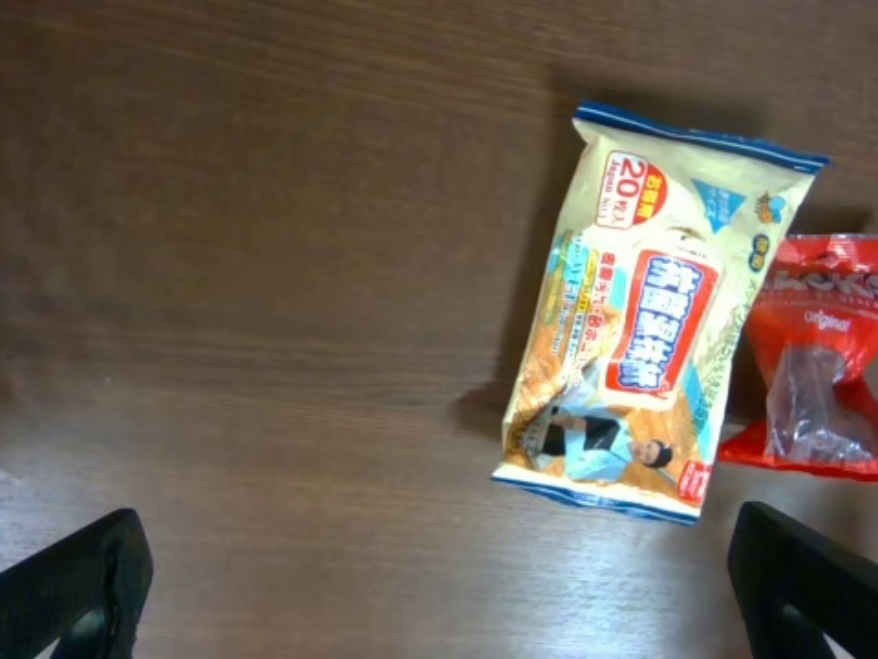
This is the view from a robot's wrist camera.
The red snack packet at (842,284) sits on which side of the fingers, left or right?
right
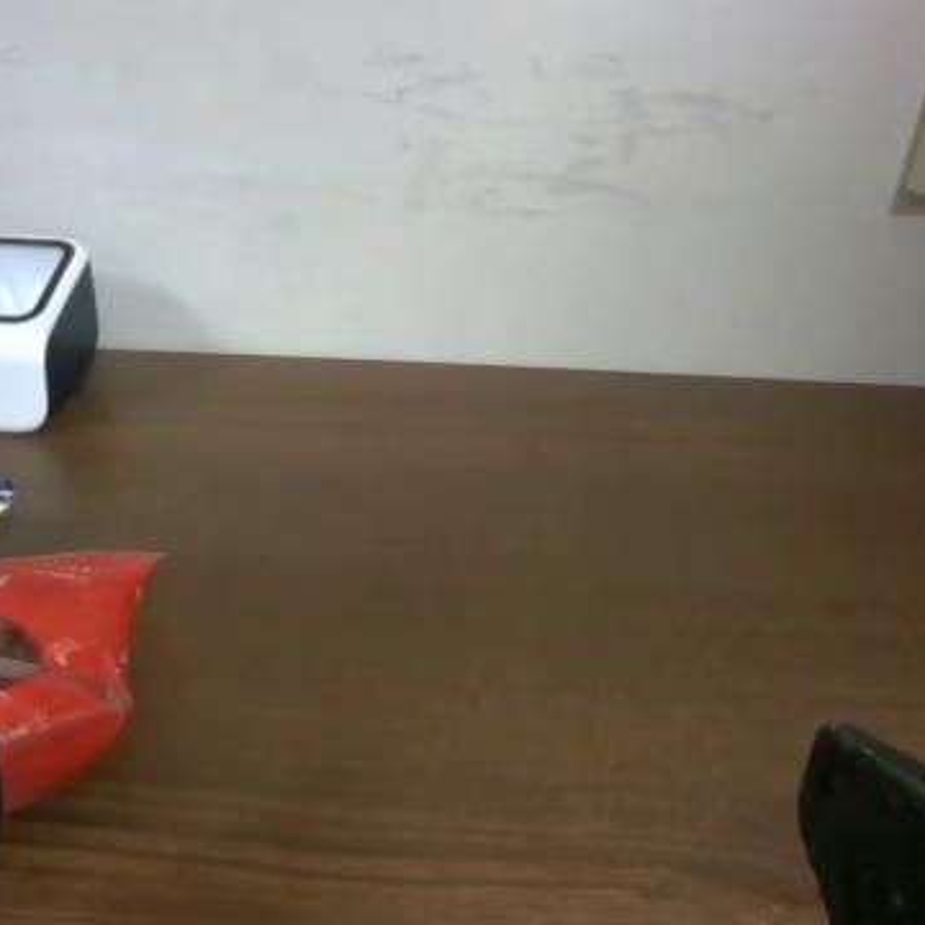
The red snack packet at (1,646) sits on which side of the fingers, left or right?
left
